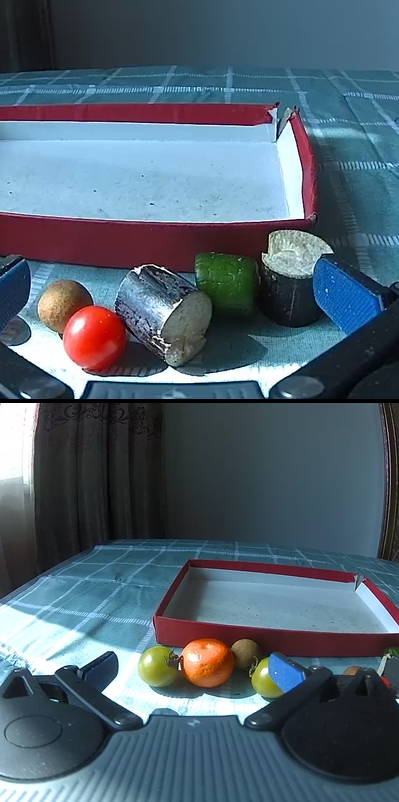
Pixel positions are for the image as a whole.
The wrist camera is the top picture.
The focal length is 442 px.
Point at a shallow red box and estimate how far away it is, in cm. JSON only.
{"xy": [83, 242], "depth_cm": 22.8}
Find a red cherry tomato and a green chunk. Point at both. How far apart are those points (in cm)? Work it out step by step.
Red cherry tomato: pixel (94, 337), depth: about 16.4 cm
Green chunk: pixel (227, 283), depth: about 18.7 cm
Difference across the image: about 5.8 cm
Depth difference = 18.7 - 16.4 = 2.3 cm
Distance = sqrt(difference across the image^2 + depth difference^2) = sqrt(5.8^2 + 2.3^2) = 6.2 cm
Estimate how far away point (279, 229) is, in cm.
21.0
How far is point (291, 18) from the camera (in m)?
1.111
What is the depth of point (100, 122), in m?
0.399
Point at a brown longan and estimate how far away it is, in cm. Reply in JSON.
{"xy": [64, 304], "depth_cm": 18.4}
